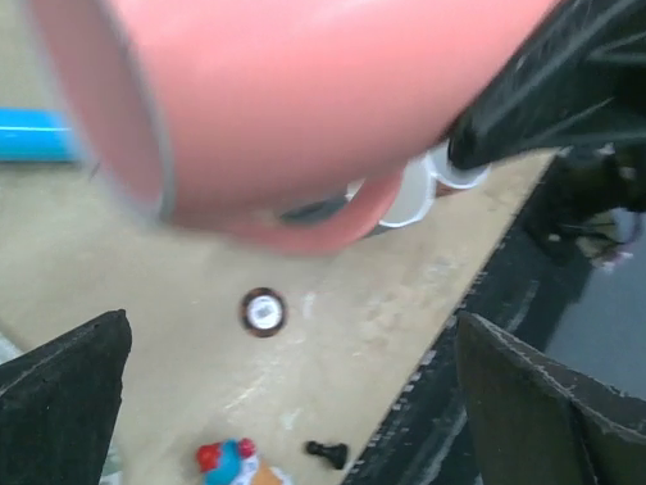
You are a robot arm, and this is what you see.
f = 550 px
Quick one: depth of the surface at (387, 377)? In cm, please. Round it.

The camera is 49 centimeters from the surface at (387, 377).

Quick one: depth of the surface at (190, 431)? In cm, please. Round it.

The camera is 39 centimeters from the surface at (190, 431).

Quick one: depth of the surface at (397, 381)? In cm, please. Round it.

The camera is 49 centimeters from the surface at (397, 381).

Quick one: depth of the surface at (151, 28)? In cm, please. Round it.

The camera is 7 centimeters from the surface at (151, 28).

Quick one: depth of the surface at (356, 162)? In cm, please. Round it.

The camera is 10 centimeters from the surface at (356, 162).

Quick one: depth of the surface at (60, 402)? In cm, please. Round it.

The camera is 11 centimeters from the surface at (60, 402).

